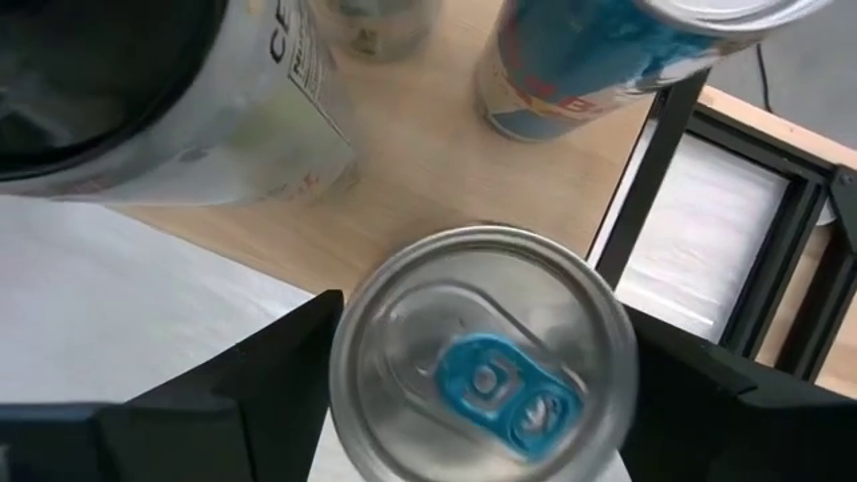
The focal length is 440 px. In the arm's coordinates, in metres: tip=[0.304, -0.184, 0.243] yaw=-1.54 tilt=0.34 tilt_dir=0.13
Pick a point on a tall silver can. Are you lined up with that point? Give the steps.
Tall silver can: at (484, 362)
Where the gripper would land: (468, 314)
Gap right in the image ≈ 0.001 m
Gap up in the image ≈ -0.002 m
Image right, in the arm's axes = (cos(yaw), sin(yaw)) = (cos(-1.54), sin(-1.54)) = (0.031, -1.000)
Image up, in the arm's axes = (-sin(yaw), cos(yaw)) = (1.000, 0.031)
Move = gap right · image right + gap up · image up = 0.001 · (0.031, -1.000) + (-0.002) · (1.000, 0.031) = (-0.002, -0.001) m
Goal = tip + move = (0.304, -0.184) + (-0.002, -0.001) = (0.302, -0.185) m
Length of the move = √((-0.002)² + (-0.001)²) = 0.002 m
Lined up (within 0.02 m)? 0.002 < 0.02, so yes
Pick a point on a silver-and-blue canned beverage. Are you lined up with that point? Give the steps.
Silver-and-blue canned beverage: at (581, 54)
Where the gripper would land: (468, 314)
Gap right in the image ≈ 0.025 m
Gap up in the image ≈ 0.059 m
Image right, in the arm's axes = (cos(yaw), sin(yaw)) = (cos(-1.54), sin(-1.54)) = (0.031, -1.000)
Image up, in the arm's axes = (-sin(yaw), cos(yaw)) = (1.000, 0.031)
Move = gap right · image right + gap up · image up = 0.025 · (0.031, -1.000) + 0.059 · (1.000, 0.031) = (0.060, -0.023) m
Goal = tip + move = (0.304, -0.184) + (0.060, -0.023) = (0.364, -0.207) m
Length of the move = √(0.060² + (-0.023)²) = 0.064 m
Lined up (within 0.02 m)? 0.064 ≥ 0.02, so no
